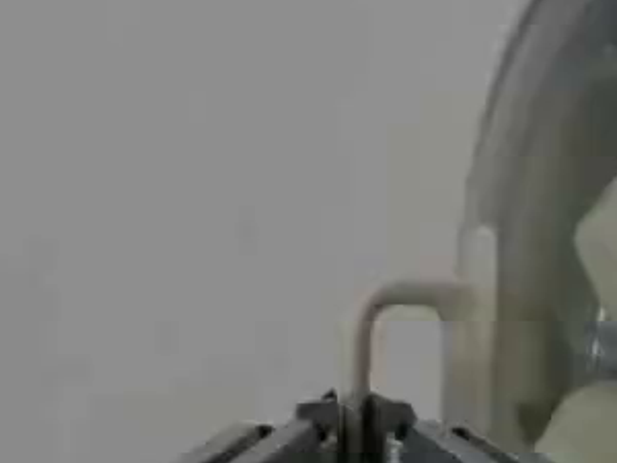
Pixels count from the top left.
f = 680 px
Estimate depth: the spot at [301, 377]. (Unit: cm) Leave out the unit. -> 51.9
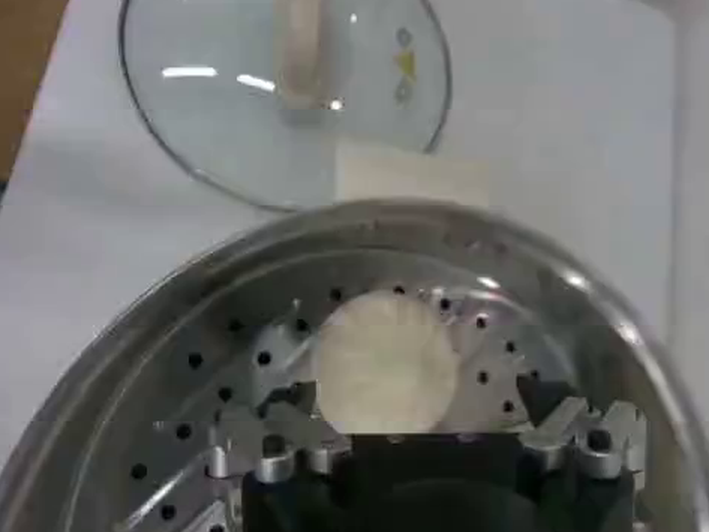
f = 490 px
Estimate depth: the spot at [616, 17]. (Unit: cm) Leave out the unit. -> 50.2
